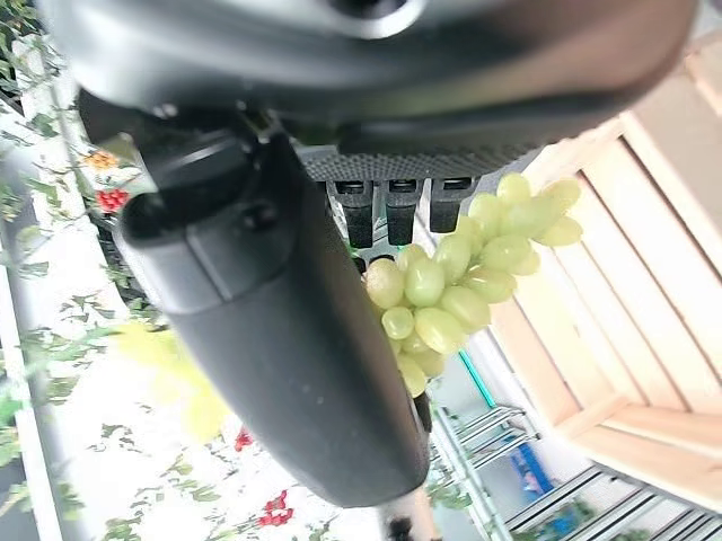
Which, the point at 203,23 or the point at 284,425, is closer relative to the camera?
the point at 203,23

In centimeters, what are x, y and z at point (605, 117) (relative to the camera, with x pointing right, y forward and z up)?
(4.2, 5.8, 2.8)

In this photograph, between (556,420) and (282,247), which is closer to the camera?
(282,247)

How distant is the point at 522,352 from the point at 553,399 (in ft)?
0.277

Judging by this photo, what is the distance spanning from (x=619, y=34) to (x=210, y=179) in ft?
0.205

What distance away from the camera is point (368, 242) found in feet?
0.487

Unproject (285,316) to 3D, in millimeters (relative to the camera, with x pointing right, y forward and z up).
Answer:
(-14, 64, -7)

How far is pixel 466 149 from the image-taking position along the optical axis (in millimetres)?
67

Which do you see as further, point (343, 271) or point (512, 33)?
point (343, 271)

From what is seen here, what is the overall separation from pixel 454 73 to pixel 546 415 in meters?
0.609

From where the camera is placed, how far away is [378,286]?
13.9cm

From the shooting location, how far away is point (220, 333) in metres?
0.062

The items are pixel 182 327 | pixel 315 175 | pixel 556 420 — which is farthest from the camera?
pixel 556 420

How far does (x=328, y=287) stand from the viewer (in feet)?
0.219

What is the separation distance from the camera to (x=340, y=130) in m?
0.058

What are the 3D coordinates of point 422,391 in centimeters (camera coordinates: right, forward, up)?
(2.4, 13.4, -4.4)

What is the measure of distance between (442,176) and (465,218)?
0.056 m

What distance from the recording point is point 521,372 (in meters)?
0.543

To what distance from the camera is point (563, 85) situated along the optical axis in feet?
0.167

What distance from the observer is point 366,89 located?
4.9cm

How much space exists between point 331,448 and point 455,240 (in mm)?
88

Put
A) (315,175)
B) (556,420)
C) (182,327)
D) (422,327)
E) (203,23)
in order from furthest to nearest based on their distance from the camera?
(556,420), (422,327), (315,175), (182,327), (203,23)

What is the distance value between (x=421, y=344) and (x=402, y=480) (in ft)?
0.172
